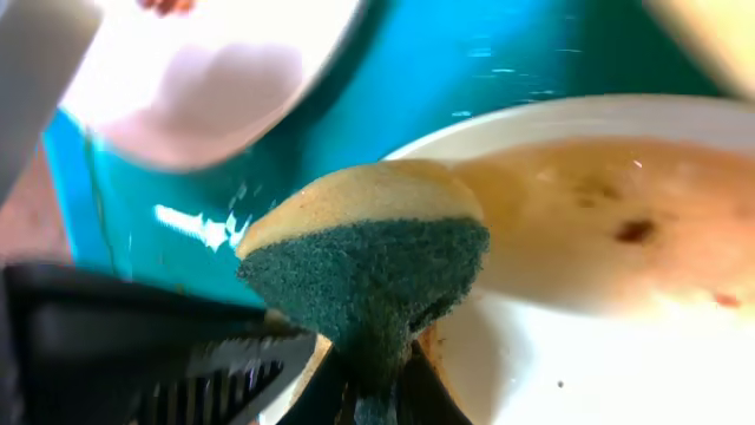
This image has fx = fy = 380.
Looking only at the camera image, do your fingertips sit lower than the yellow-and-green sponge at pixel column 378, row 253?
Yes.
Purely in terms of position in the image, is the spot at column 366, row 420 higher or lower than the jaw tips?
In the image, the spot at column 366, row 420 appears lower than the jaw tips.
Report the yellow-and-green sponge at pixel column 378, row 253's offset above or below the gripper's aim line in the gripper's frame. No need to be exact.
It's 4 centimetres up.
